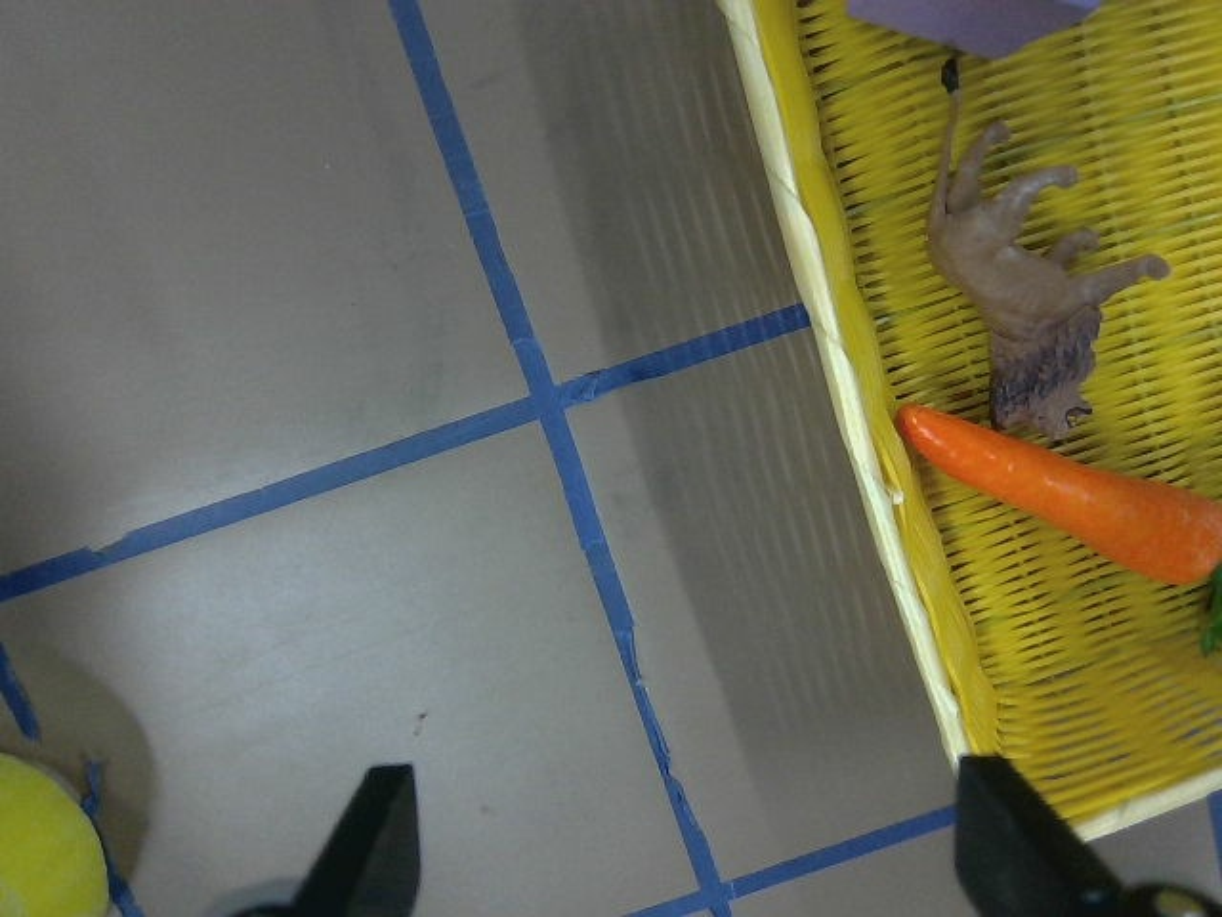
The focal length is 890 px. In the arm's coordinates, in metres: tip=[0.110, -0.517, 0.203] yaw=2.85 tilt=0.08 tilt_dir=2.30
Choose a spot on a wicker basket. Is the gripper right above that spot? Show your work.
Wicker basket: pixel (1062, 667)
Where the gripper would land: (613, 534)
Offset right in the picture ~ 0.185 m
Offset up in the picture ~ -0.063 m
Picture right, in the arm's axes = (cos(yaw), sin(yaw)) = (cos(2.85), sin(2.85)) = (-0.958, 0.287)
Picture up, in the arm's axes = (-sin(yaw), cos(yaw)) = (-0.287, -0.958)
Move = offset right * picture right + offset up * picture up = 0.185 * (-0.958, 0.287) + (-0.063) * (-0.287, -0.958) = (-0.159, 0.113) m
Goal = tip + move = (0.110, -0.517) + (-0.159, 0.113) = (-0.049, -0.404) m
Length of the move = sqrt((-0.159)**2 + 0.113**2) = 0.195 m
Lined up (within 0.02 m)? 0.195 >= 0.02, so no
